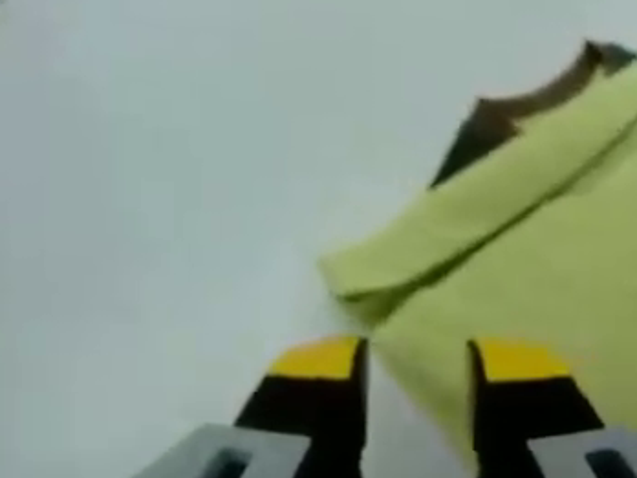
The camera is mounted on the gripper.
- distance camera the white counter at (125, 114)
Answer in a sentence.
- Relative to the camera, the white counter at (125, 114) sits at a depth of 246 mm.
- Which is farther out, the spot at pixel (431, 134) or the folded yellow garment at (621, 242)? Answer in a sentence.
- In terms of distance to the camera, between the spot at pixel (431, 134) and the folded yellow garment at (621, 242) the larger belongs to the spot at pixel (431, 134).
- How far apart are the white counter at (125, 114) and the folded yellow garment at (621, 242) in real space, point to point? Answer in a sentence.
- A string stretched from the white counter at (125, 114) to the folded yellow garment at (621, 242) would measure 315 mm.
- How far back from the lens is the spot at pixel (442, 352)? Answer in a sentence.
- The camera is separated from the spot at pixel (442, 352) by 144 mm.
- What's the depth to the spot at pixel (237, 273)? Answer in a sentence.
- Along the camera's viewing axis, the spot at pixel (237, 273) is 179 mm out.
